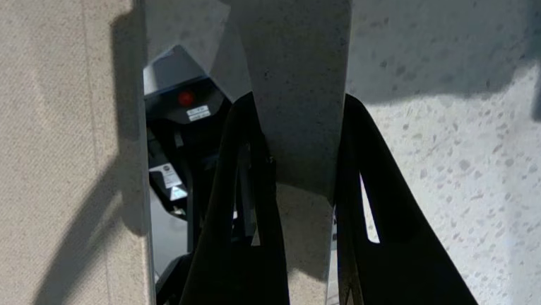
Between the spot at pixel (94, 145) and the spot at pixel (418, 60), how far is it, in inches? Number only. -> 4.4
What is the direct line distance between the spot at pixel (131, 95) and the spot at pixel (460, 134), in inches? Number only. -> 4.7
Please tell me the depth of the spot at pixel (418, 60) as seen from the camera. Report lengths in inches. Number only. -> 6.0
